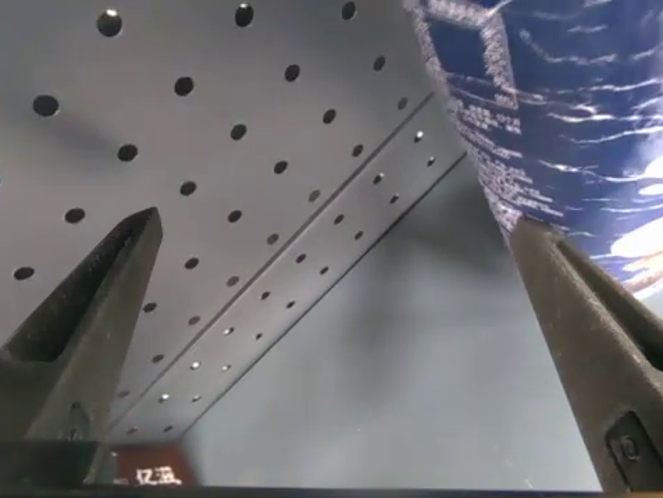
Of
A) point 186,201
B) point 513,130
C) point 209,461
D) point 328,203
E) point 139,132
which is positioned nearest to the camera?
point 513,130

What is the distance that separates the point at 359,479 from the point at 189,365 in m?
0.096

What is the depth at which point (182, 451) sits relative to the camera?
0.823 ft

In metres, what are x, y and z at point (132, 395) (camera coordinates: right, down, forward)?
(-0.093, 0.069, 0.205)

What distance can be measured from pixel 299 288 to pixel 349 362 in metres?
0.045

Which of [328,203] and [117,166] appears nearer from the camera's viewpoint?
[117,166]

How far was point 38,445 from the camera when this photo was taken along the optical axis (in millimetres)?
59

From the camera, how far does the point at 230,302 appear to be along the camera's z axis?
203mm

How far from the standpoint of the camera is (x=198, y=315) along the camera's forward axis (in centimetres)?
19.4

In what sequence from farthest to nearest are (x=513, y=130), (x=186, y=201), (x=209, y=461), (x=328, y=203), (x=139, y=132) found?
1. (x=209, y=461)
2. (x=328, y=203)
3. (x=186, y=201)
4. (x=139, y=132)
5. (x=513, y=130)

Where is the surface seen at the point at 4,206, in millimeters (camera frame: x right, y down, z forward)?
(-88, -11, 115)

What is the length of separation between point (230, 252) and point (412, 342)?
98 mm

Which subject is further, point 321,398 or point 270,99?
point 321,398

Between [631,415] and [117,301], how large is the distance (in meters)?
0.101

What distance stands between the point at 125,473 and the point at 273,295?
0.113 metres

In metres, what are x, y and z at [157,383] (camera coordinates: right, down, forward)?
(-0.083, 0.064, 0.209)

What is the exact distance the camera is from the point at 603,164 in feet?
0.295

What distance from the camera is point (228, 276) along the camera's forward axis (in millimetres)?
189

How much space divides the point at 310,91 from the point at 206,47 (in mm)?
41

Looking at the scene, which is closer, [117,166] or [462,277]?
[117,166]

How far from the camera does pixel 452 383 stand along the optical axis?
20.5 cm

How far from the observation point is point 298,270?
21.7 cm

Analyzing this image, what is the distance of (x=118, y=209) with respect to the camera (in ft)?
0.449
